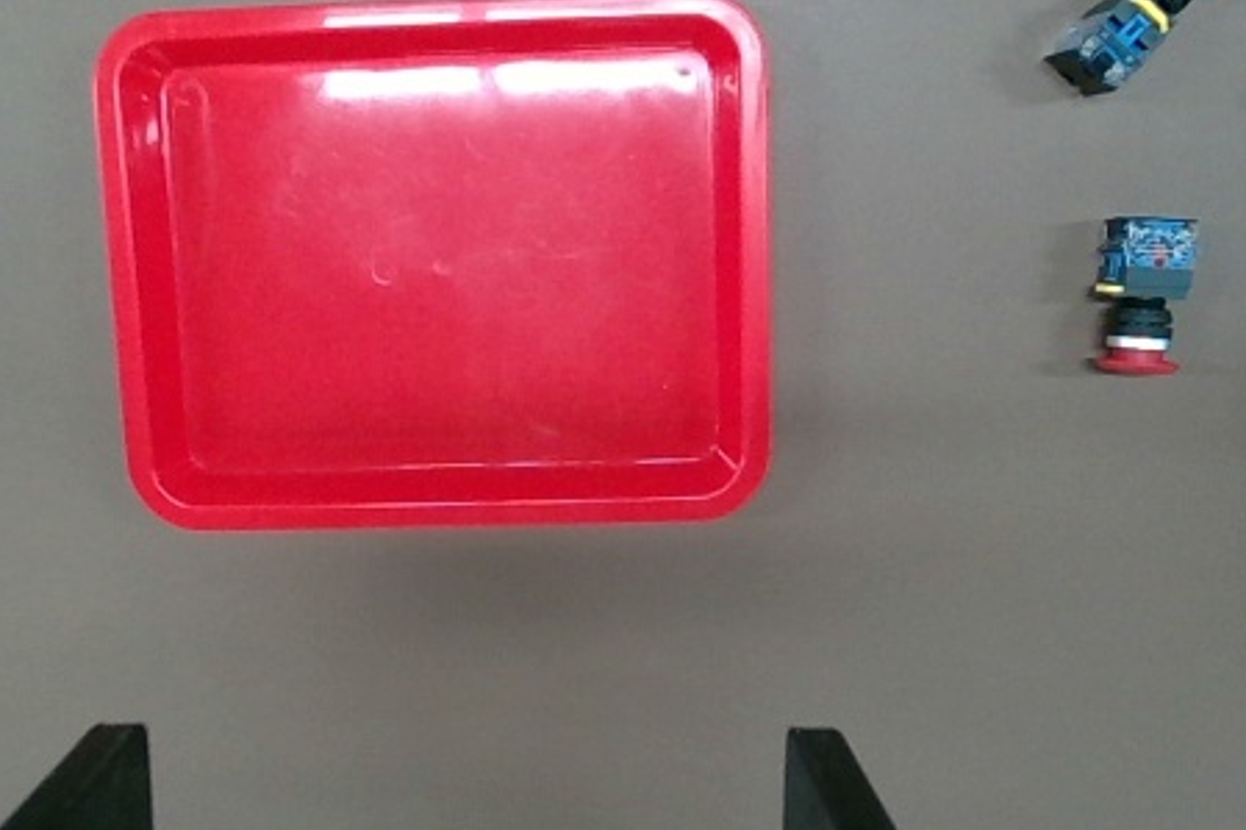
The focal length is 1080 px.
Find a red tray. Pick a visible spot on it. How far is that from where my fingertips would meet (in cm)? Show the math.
Where the fingertips would meet: pixel (471, 751), depth: about 16.4 cm
Red tray: pixel (439, 248), depth: about 56.8 cm
Ahead = object depth - fingertip depth = 56.8 - 16.4 = 40.4 cm
Right of the fingertips: about -4.2 cm
Down from the fingertips: about -11.3 cm
Total distance = sqrt(ahead^2 + right^2 + down^2) = sqrt(40.4^2 + (-4.2)^2 + (-11.3)^2) = 42.2 cm
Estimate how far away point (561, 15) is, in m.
0.52
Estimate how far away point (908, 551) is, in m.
0.59
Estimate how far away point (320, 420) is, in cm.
58.5
